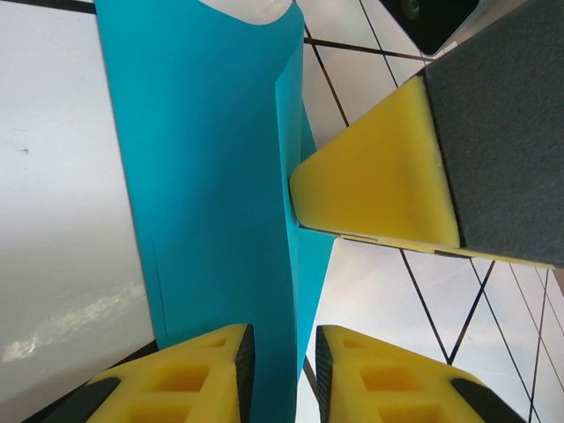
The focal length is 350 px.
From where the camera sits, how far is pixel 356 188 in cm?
7.8

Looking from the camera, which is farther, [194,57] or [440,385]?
[194,57]

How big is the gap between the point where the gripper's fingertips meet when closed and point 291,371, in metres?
0.01

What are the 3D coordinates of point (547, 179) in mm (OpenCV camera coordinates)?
(50, -6, 64)

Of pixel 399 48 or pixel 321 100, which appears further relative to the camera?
pixel 399 48

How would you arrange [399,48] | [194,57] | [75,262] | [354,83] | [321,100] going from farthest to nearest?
[399,48]
[354,83]
[321,100]
[194,57]
[75,262]

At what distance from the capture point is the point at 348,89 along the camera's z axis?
21.0cm

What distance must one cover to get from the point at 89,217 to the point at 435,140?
3.28 inches

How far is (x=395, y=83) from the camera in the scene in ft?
0.88

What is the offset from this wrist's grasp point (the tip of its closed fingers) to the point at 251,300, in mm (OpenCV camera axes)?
(-10, -9, 8)

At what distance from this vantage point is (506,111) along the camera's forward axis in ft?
0.21

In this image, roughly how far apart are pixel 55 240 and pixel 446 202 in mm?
87

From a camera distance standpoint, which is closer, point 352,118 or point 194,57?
point 194,57

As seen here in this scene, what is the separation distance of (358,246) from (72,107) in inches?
5.06

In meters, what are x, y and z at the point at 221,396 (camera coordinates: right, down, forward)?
(-0.010, 0.032, 0.061)

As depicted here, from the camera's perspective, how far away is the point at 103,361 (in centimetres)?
8.2

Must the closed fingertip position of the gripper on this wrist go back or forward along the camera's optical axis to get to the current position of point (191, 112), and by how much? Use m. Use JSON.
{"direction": "forward", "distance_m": 0.026}

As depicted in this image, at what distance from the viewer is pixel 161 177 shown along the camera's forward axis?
105 mm

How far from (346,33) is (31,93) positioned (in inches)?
8.00

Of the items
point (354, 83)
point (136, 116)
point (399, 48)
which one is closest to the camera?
point (136, 116)

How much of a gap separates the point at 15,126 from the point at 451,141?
9.8cm

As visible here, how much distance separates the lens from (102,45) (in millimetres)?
104

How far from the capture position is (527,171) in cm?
6.5

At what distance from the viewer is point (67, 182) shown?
8.7cm

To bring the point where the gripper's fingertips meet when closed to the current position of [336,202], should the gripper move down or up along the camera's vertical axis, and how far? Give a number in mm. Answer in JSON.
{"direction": "up", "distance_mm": 37}

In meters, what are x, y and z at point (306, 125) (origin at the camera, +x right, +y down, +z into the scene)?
(0.012, -0.042, 0.167)

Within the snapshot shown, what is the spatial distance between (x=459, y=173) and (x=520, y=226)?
1.5 cm
